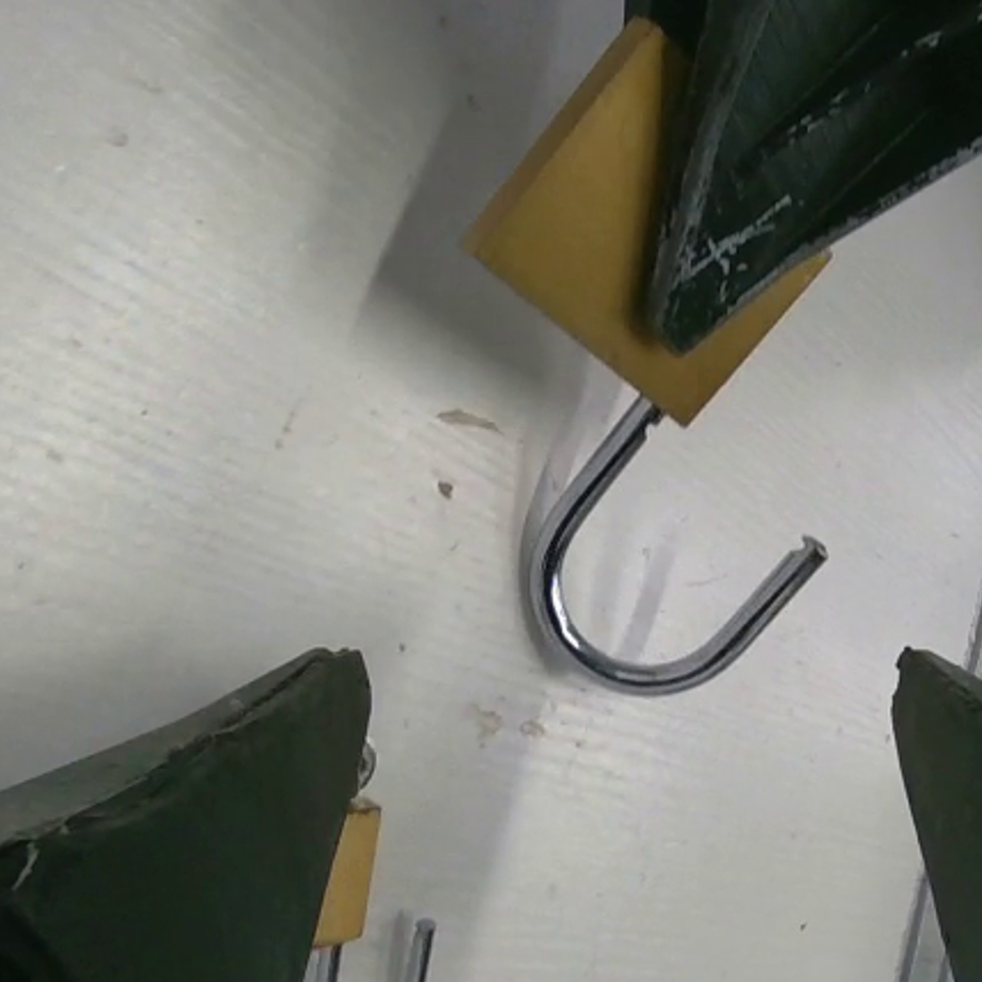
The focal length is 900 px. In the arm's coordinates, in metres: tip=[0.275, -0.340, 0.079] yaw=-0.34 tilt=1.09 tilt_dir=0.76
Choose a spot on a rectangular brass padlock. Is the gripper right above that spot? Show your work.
Rectangular brass padlock: pixel (565, 230)
Spot straight below the gripper: (442, 649)
Error right in the picture ~ -0.003 m
Error up in the picture ~ 0.077 m
Picture right, in the arm's axes = (cos(yaw), sin(yaw)) = (cos(-0.34), sin(-0.34)) = (0.943, -0.333)
Picture up, in the arm's axes = (-sin(yaw), cos(yaw)) = (0.333, 0.943)
Move = error right * picture right + error up * picture up = -0.003 * (0.943, -0.333) + 0.077 * (0.333, 0.943) = (0.023, 0.074) m
Goal = tip + move = (0.275, -0.340) + (0.023, 0.074) = (0.298, -0.266) m
Length of the move = sqrt(0.023**2 + 0.074**2) = 0.077 m
Lined up (within 0.02 m)? 0.077 >= 0.02, so no
